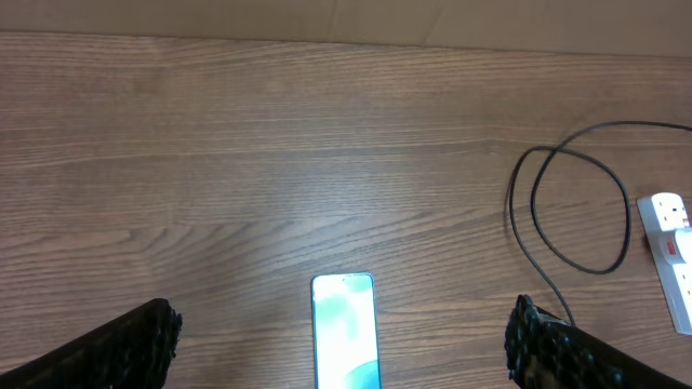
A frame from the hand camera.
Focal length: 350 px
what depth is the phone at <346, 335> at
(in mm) Looks like 419mm.
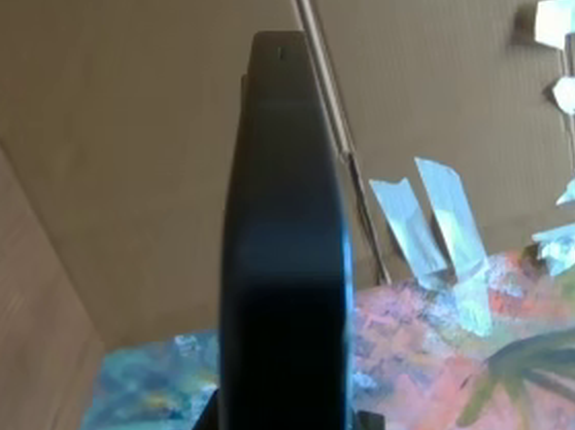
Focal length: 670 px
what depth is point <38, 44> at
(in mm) Looks like 847mm.
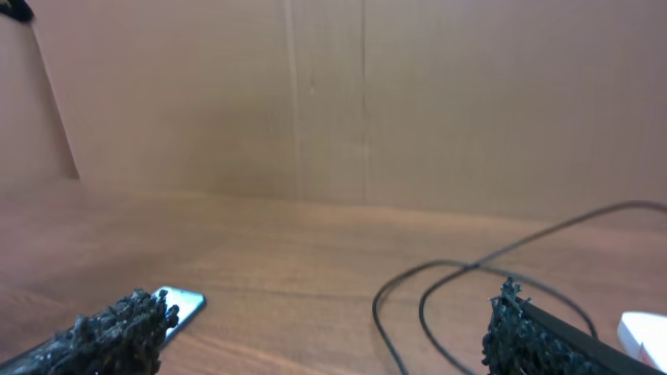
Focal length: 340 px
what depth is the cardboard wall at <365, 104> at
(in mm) Looks like 615mm.
